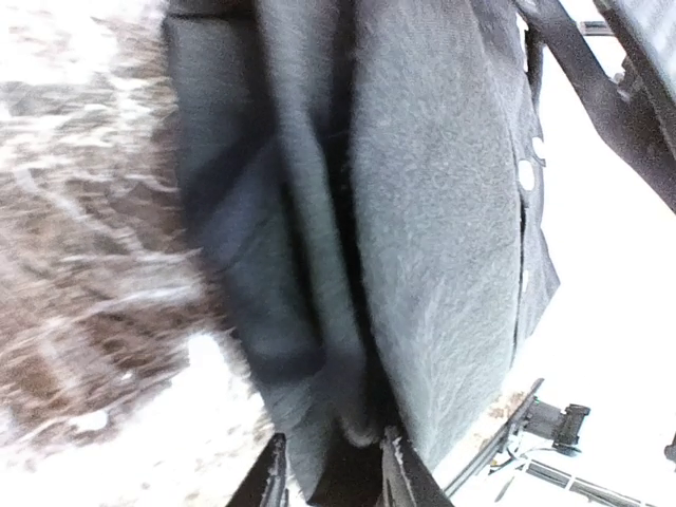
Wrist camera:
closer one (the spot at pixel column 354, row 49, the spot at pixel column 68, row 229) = the spot at pixel column 68, row 229
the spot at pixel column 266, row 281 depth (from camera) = 0.113 metres
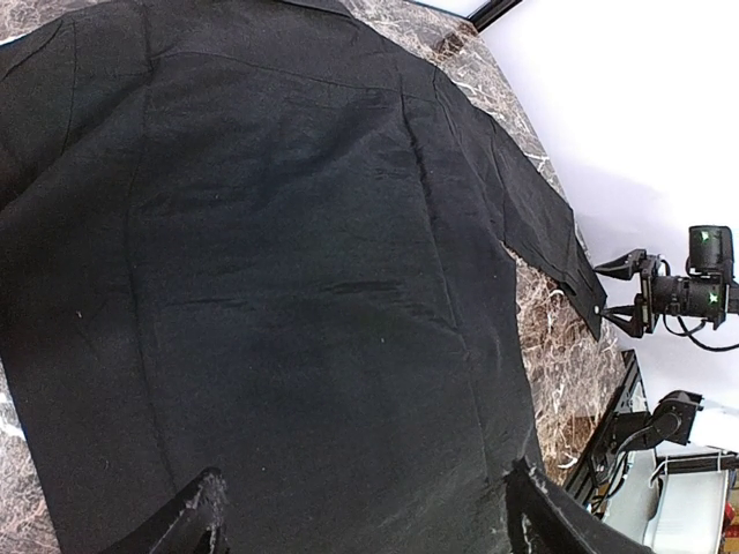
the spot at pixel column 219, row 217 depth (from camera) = 0.256 metres
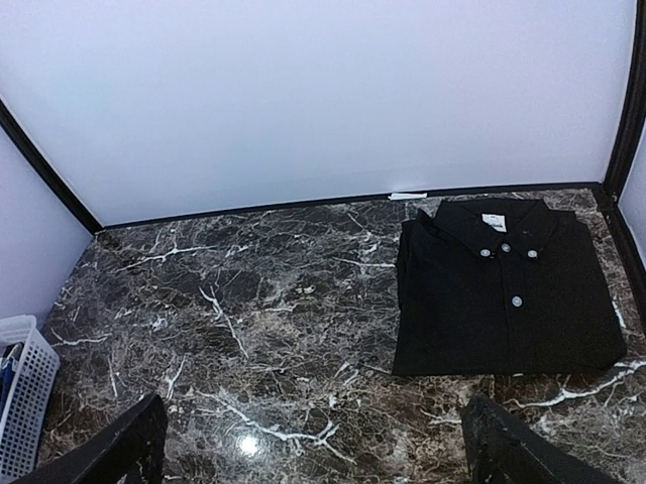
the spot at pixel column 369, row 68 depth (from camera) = 0.422 metres
